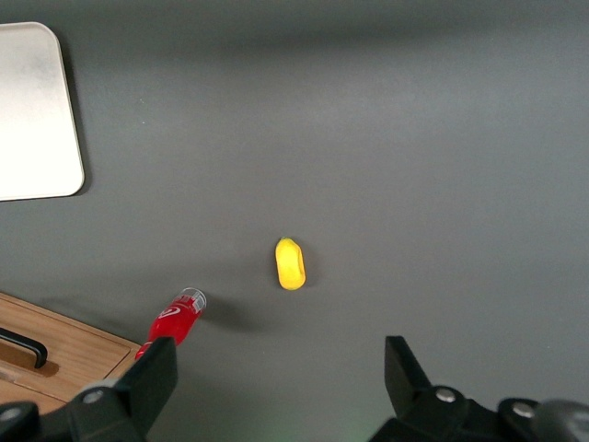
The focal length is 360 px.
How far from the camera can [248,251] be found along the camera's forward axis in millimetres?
609

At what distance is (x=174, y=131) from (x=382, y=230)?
1.245 ft

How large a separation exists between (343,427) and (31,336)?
0.566 meters

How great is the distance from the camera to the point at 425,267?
0.611 meters

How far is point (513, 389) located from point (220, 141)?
0.695 m

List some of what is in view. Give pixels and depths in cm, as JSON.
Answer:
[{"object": "tray", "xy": [37, 110], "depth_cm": 56.6}, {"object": "coke bottle", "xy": [174, 320], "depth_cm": 52.3}]

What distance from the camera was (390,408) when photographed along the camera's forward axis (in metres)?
0.667

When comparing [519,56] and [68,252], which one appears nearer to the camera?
[519,56]

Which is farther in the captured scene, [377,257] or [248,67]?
[377,257]

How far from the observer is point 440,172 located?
0.580 metres

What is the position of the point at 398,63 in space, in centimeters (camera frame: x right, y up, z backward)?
(15.6, 24.6, -54.8)

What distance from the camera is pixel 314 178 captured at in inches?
22.97

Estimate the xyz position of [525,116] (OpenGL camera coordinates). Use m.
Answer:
(0.363, 0.168, -0.562)

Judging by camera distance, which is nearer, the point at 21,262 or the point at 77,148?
the point at 77,148

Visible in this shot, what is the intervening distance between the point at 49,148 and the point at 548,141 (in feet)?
2.674

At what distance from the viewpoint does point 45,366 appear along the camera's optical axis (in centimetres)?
51.9

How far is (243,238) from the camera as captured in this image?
60.5cm

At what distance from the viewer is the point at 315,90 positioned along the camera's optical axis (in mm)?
558
